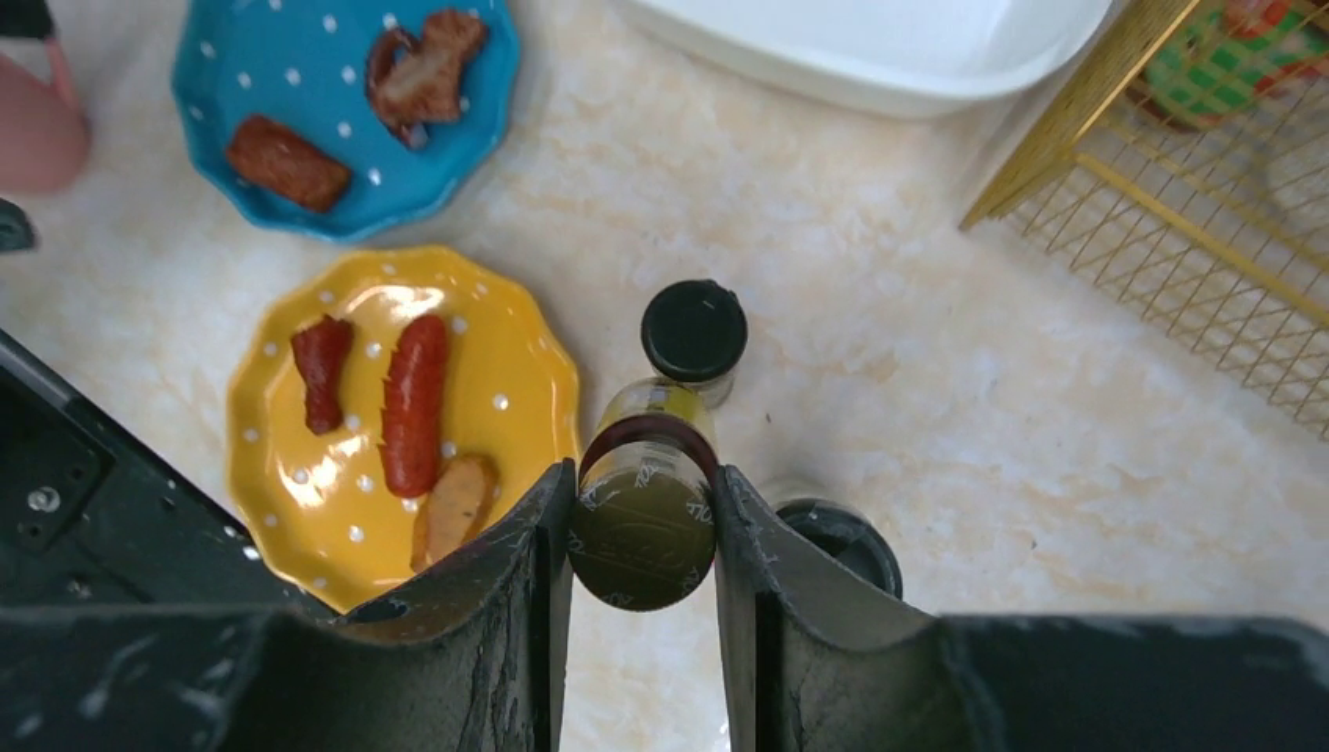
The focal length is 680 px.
**Question:** To end up at the blue dotted plate at column 270, row 55, should the jar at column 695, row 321 be nudged left or right?
**Answer:** Left.

**Question:** The red sausage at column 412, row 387: which way does the jar have to move to get there, right or left?
**Answer:** Left.

**Question:** Camera directions only: what left/right, up/down and forward/back move takes the jar at column 695, row 321 to the yellow plate at column 325, row 517?
**Answer:** Left 196 mm; down 97 mm; forward 104 mm.

**Question:** Please state whether the blue dotted plate at column 270, row 55 is down or up from the yellow plate at column 325, row 517 in the image frame.
**Answer:** Up.

**Question:** To get the blue dotted plate at column 270, row 55 to the red sausage, which way does it have to go in the frame: down or up?
**Answer:** Down.

